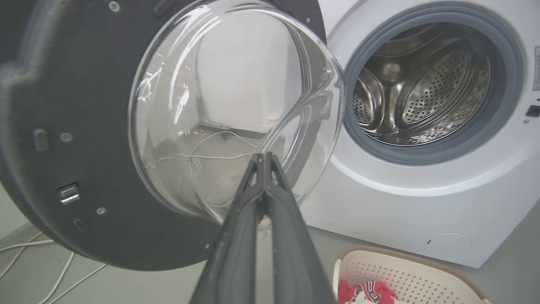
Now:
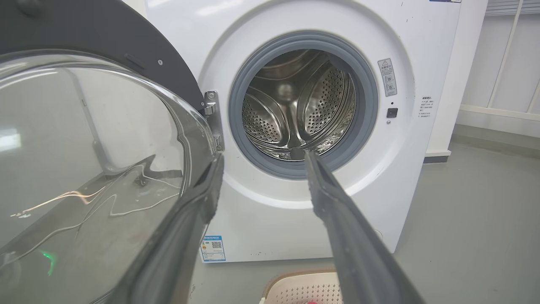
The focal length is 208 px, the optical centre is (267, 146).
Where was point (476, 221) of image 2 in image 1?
out of view
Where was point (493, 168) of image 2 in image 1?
out of view
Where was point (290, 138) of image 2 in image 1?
[381, 123]
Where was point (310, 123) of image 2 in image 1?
[410, 111]
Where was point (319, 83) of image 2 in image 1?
[434, 67]
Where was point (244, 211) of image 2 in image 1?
[329, 180]
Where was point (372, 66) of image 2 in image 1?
[525, 52]
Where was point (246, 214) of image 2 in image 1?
[330, 183]
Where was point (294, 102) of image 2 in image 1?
[398, 84]
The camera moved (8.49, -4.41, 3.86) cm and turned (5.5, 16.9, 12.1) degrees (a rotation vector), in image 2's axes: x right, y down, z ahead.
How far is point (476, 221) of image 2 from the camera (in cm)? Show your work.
Match in image 1: out of view, so can't triangulate
Depth ≈ 76.9 cm
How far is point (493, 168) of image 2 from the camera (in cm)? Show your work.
Match in image 1: out of view, so can't triangulate
Depth ≈ 108.0 cm
